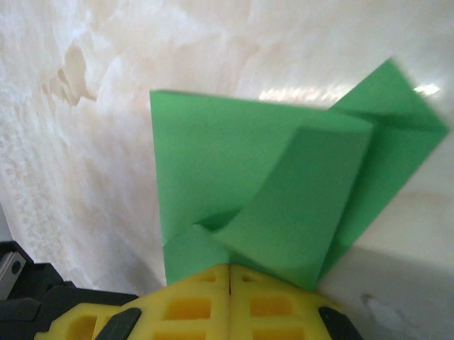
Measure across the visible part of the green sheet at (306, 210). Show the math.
Real size ≈ 4.4 cm
Edges: (293, 105), (316, 282)
Size in pixels = √((316 − 293)² + (282 − 105)²) = 178 px
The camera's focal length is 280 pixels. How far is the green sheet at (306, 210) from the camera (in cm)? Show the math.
Distance = focal length × real size ÷ size in pixels = 280 × 4.4 ÷ 178 = 6.9 cm
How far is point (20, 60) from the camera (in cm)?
19.7
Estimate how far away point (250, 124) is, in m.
0.071
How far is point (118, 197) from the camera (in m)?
0.142
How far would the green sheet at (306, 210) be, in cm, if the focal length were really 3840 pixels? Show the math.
Distance = focal length × real size ÷ size in pixels = 3840 × 4.4 ÷ 178 = 94.9 cm
